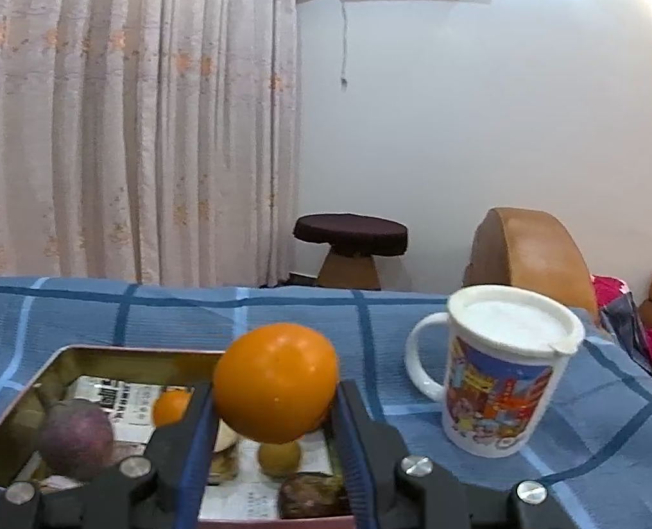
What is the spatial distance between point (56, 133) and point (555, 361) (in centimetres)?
141.8

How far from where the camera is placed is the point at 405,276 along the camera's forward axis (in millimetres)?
2565

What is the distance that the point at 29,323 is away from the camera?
286 mm

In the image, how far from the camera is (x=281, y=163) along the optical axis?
7.839 ft

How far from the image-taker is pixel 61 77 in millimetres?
995

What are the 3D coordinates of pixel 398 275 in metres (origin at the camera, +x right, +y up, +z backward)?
(0.479, -0.067, -2.558)

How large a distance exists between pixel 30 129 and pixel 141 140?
465mm

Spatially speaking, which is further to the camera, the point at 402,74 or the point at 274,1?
the point at 402,74

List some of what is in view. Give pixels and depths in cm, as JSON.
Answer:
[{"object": "purple fruit", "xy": [76, 439], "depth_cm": 16.4}, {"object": "white printed mug", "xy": [502, 375], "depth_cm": 21.5}, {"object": "tin", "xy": [8, 436], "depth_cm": 15.4}]

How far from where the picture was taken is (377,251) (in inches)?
80.23

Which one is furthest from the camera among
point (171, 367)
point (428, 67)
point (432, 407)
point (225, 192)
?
point (428, 67)

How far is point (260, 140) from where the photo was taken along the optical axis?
7.049ft

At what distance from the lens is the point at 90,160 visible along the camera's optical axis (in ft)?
3.922

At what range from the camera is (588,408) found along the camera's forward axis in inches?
9.39

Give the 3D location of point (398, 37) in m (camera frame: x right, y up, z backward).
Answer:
(0.499, 1.437, -2.174)

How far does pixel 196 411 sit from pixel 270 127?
231.1cm

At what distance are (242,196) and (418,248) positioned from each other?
115.3 cm

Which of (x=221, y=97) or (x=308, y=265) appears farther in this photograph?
(x=308, y=265)
